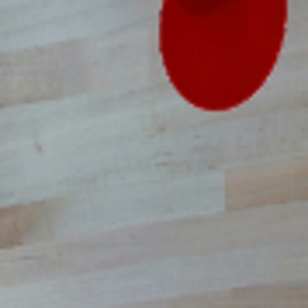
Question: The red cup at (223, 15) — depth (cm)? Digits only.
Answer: 33.1

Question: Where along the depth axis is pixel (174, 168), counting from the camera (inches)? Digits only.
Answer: 15.2

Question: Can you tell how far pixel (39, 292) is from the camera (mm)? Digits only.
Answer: 428

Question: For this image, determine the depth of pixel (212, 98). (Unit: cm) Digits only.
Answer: 28.3

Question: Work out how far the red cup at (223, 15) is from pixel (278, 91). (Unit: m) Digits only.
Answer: 0.075

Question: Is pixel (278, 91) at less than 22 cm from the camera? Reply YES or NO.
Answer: NO

